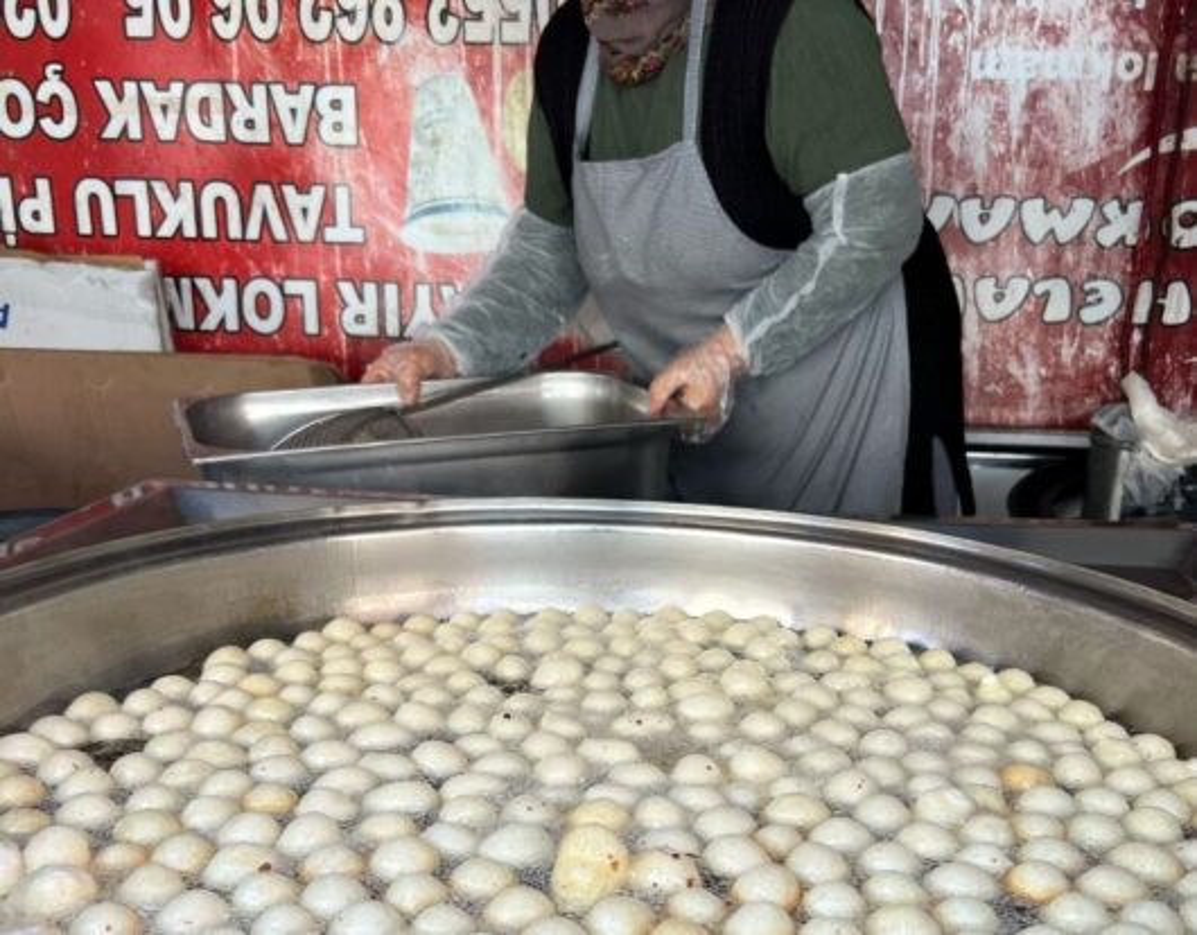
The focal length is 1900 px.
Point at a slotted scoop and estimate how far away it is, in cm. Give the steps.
Pixel: (398, 414)
Opposite edges: (272, 450), (615, 346)
Size in pixels = √((615 - 272)² + (450 - 346)²) = 358 px
Physical size ≈ 37.7 cm
Distance from the camera = focal length · physical size / size in pixels = 1900 · 37.7 / 358 = 200.1 cm
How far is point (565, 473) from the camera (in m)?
1.85
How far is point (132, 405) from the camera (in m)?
2.77
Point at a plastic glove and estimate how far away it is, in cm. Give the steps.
Pixel: (701, 380)
Opposite edges: (653, 414), (737, 344)
Size in pixels = √((737 - 653)² + (414 - 344)²) = 109 px
Physical size ≈ 11.5 cm
Distance from the camera = focal length · physical size / size in pixels = 1900 · 11.5 / 109 = 200.5 cm
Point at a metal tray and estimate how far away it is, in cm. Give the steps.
Pixel: (450, 441)
Opposite edges: (184, 437), (671, 441)
Size in pixels = √((671 - 184)² + (441 - 437)²) = 487 px
Physical size ≈ 47.9 cm
Distance from the camera = focal length · physical size / size in pixels = 1900 · 47.9 / 487 = 186.9 cm
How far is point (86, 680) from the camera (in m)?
1.58
